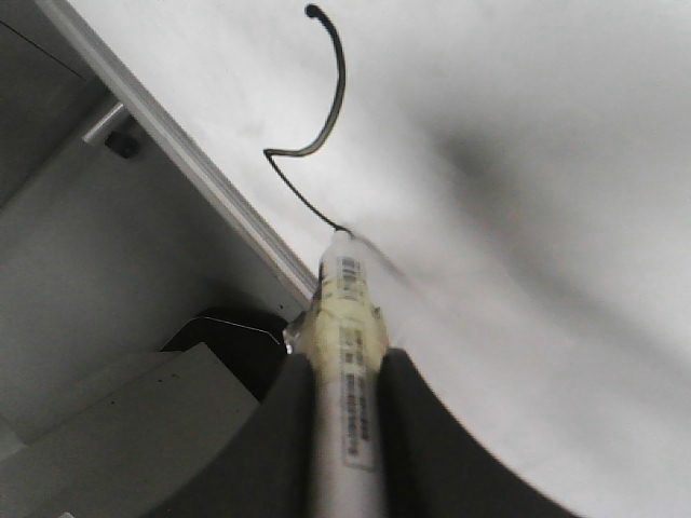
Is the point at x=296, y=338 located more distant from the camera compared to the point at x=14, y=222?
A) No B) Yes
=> A)
